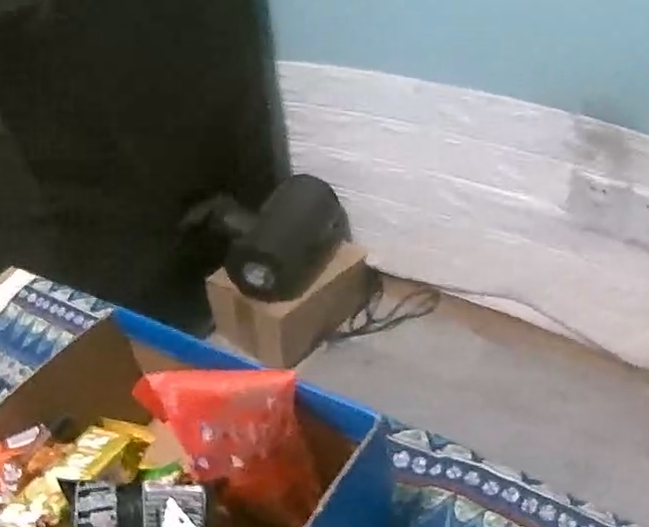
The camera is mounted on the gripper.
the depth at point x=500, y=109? 831 mm
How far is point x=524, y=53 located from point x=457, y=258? 378 mm
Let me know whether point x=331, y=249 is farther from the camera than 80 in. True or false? false
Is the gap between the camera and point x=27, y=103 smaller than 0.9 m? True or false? true
